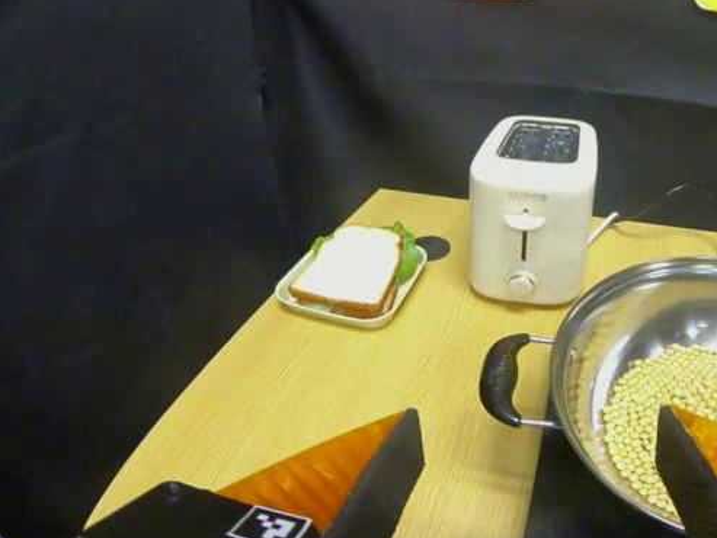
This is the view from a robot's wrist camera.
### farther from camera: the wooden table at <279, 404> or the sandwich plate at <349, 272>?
Looks like the sandwich plate.

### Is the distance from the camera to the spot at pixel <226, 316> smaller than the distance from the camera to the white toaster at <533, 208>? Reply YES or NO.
NO.

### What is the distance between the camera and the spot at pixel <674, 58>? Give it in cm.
Estimated at 49.7 cm.

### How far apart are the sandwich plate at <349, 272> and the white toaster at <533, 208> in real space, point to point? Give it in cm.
It's about 22.5 cm.

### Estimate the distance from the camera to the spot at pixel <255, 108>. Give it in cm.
The depth is 76.9 cm.

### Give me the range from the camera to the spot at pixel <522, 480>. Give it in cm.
Somewhere near 30.3 cm.

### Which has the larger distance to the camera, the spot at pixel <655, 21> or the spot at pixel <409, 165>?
The spot at pixel <409, 165> is farther.

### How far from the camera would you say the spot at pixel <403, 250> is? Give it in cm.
It's 55.9 cm away.

